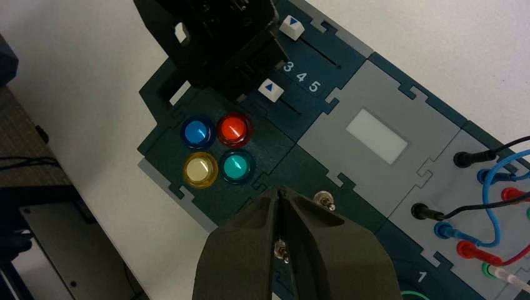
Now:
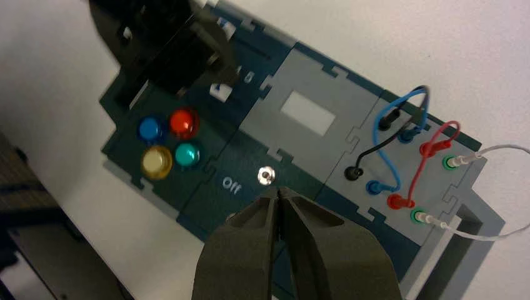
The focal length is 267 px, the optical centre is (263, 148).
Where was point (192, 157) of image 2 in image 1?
[242, 170]
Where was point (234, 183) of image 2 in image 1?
hidden
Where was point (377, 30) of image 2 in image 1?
[448, 44]
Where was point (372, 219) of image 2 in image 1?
[437, 264]
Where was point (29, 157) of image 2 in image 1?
[50, 139]
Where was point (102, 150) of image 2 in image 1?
[138, 148]
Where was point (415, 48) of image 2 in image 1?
[488, 69]
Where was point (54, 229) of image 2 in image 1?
[65, 209]
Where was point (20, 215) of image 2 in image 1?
[33, 192]
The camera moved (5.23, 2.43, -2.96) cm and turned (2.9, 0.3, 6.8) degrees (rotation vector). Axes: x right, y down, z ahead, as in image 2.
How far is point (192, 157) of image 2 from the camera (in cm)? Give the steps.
Match in image 1: (242, 170)
Lens distortion: small
Corrected for the turn = (242, 170) rotated by (-2.9, -0.3, -6.8) degrees = (244, 186)
Parallax in x = 244 − 192 = 52 px
Pixels from centre = 244 − 263 = -19 px
Depth = (focal length × move right − pixels from centre × move ahead) ÷ parallax = (267 × 5.23 − (-19) × (-2.96)) ÷ 52 = (1396.41 − 56.24) ÷ 52 = 1340.17 ÷ 52 = 25.8 cm
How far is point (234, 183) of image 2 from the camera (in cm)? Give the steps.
Match in image 1: hidden, so can't triangulate
Estimated depth ≈ 25.5 cm
